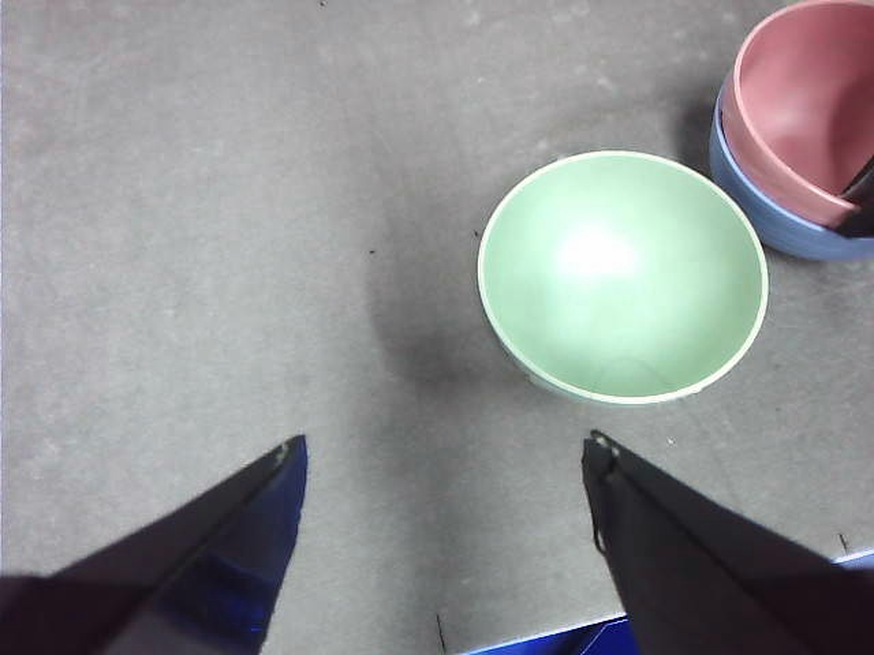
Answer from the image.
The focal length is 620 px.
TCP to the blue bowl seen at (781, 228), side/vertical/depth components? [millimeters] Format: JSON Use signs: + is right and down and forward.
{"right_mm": 185, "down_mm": -3, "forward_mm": 229}
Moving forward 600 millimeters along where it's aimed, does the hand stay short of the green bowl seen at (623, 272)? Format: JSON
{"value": false}
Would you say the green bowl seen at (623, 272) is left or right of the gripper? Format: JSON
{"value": "right"}
